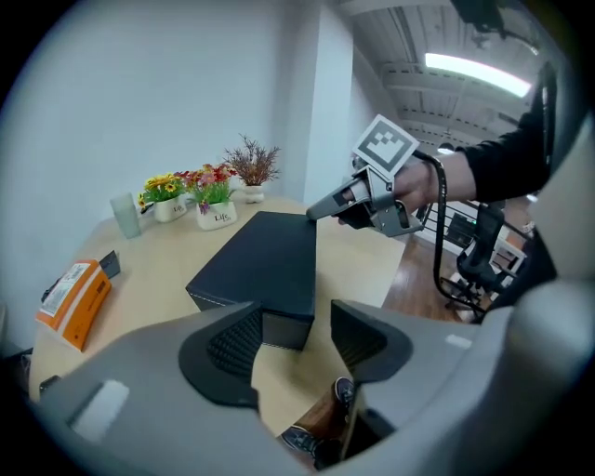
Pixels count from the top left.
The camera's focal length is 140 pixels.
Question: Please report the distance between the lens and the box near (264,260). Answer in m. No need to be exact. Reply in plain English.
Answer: 0.13 m.

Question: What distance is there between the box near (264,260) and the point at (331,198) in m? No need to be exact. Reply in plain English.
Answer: ~0.14 m

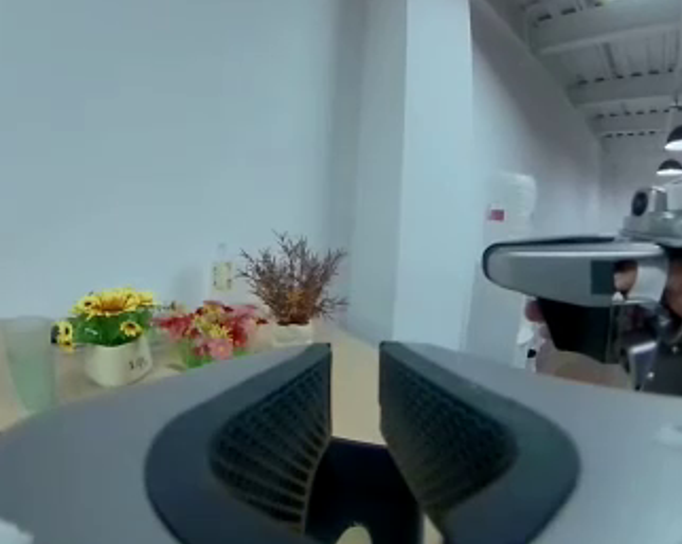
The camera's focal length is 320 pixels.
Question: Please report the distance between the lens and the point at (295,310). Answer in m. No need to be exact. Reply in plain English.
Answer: 0.72 m.

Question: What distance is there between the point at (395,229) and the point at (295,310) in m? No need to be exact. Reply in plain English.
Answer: ~0.58 m

